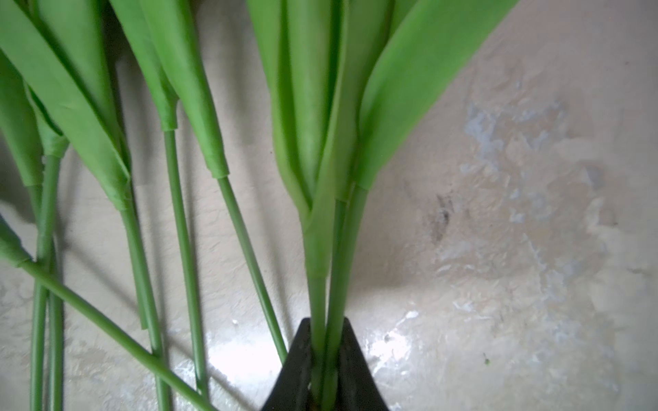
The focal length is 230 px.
camera to pixel (539, 62) distance pls
=> About 10.3 cm from the camera.
Give the depth of pixel (531, 348) relative to the camera.
=> Roughly 11.3 cm.
Please identify which of pixel (117, 285) and pixel (562, 233) is nearest the camera.
=> Pixel (562, 233), it seems.
